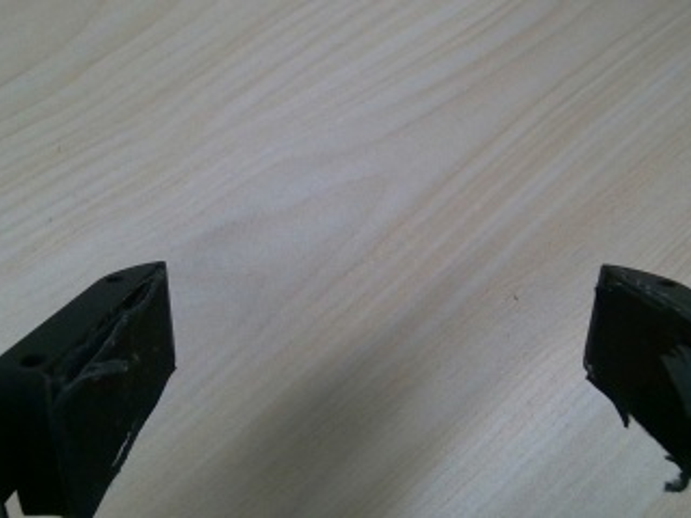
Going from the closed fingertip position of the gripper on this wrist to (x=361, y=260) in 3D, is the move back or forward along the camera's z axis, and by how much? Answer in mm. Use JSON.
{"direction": "forward", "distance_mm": 48}

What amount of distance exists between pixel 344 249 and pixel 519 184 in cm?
7.1

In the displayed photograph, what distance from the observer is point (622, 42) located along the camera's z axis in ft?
0.66

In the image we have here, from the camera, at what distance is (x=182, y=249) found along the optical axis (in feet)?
0.52

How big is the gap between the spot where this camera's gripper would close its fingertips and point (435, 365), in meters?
0.05

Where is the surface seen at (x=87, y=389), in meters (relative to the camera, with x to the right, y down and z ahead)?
(-0.036, 0.018, 0.065)

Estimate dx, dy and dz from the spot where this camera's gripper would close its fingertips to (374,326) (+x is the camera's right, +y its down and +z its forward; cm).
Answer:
(0.2, 1.5, 4.1)

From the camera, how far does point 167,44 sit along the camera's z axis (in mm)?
184

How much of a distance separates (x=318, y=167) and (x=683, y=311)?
0.413 ft

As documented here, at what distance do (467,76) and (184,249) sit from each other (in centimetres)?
12.9

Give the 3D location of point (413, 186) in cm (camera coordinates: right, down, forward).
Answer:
(2.5, -2.6, 17.2)

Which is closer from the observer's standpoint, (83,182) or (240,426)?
(240,426)

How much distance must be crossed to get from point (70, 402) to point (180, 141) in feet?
0.42

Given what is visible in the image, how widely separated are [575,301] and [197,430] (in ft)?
0.43

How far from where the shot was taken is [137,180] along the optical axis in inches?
6.48

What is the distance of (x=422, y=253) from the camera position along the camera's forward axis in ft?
0.54

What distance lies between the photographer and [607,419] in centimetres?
15.1

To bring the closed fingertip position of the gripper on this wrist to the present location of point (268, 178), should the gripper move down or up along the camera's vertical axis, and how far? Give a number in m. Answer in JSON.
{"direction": "up", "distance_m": 0.037}

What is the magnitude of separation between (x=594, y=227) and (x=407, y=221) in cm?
7.0

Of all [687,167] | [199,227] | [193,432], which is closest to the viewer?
[193,432]

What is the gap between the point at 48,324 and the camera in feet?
0.23

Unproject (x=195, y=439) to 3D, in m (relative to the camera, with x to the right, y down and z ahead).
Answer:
(-0.045, 0.054, 0.140)

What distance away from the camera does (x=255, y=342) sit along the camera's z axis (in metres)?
0.15

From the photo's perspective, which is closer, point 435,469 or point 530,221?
point 435,469

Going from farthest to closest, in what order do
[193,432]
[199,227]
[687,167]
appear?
[687,167], [199,227], [193,432]

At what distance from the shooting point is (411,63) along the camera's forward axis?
18.9cm
